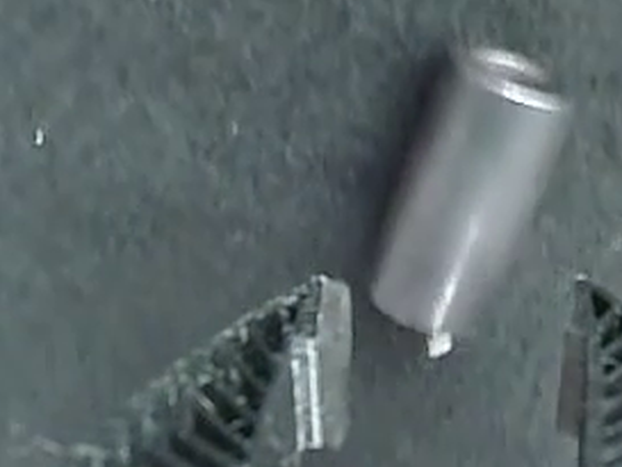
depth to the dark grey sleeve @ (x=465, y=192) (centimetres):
13.6
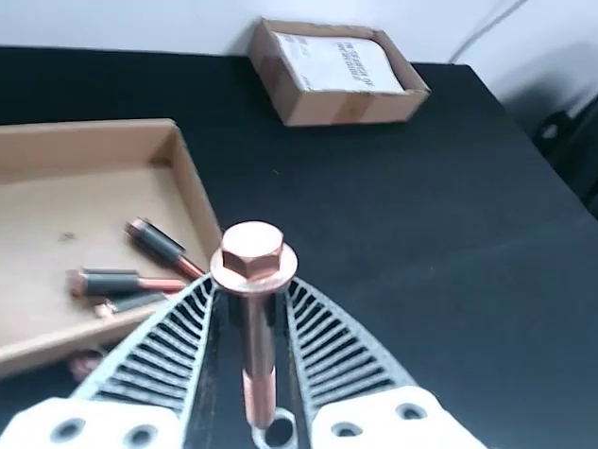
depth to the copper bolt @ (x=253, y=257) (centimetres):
11.3
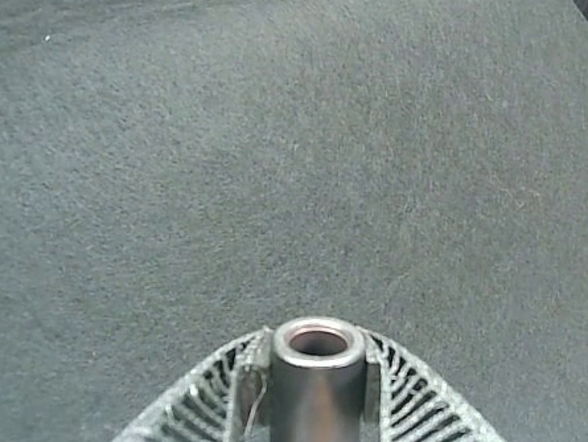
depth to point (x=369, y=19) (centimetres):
30.1
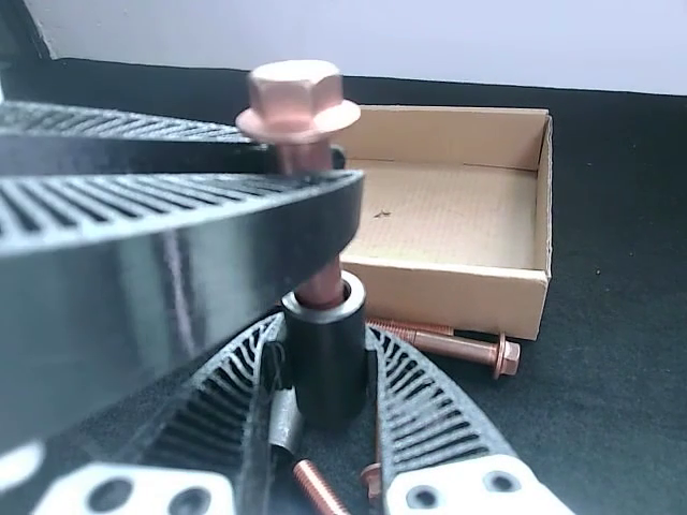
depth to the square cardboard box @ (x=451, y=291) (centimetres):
21.3
